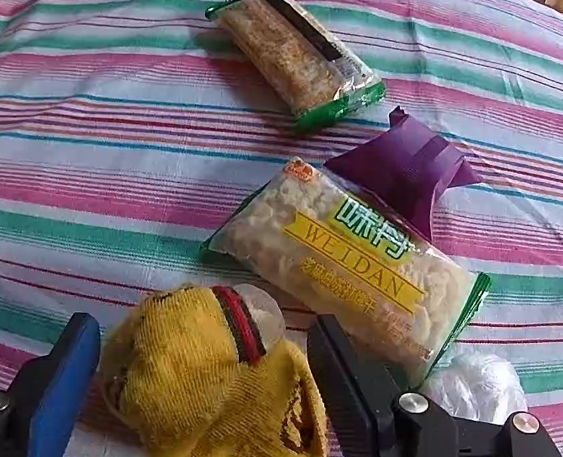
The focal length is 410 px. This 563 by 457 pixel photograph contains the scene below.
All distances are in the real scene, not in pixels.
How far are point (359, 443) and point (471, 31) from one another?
11.53 inches

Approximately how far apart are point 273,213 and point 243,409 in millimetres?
80

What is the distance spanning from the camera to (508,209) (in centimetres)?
19.5

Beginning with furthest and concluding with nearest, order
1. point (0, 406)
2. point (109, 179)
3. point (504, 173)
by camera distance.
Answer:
point (504, 173) > point (109, 179) > point (0, 406)

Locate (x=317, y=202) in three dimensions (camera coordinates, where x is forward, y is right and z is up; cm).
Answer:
(16.4, 1.4, 1.0)

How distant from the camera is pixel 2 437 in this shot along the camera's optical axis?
57 mm

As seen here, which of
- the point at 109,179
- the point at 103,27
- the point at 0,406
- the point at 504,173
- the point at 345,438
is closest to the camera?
the point at 0,406

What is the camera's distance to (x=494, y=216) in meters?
0.19

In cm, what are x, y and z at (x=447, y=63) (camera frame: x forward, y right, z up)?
(23.9, 11.4, 10.5)

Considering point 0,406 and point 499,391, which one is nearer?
point 0,406

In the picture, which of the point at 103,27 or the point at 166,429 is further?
the point at 103,27

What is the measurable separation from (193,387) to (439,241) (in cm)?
13.2

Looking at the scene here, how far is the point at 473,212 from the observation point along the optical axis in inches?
7.58

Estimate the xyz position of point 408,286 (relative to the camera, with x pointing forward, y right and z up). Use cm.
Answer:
(15.0, 4.9, -2.2)

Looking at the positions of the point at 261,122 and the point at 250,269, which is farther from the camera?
the point at 261,122

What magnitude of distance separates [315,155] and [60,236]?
128mm

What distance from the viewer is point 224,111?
207mm

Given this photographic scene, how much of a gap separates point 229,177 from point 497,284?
0.14 metres

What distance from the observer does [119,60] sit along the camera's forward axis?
0.22 m

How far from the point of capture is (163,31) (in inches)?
9.18

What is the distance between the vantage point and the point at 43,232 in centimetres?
16.6

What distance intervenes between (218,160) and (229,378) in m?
0.12

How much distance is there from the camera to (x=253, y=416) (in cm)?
10.4
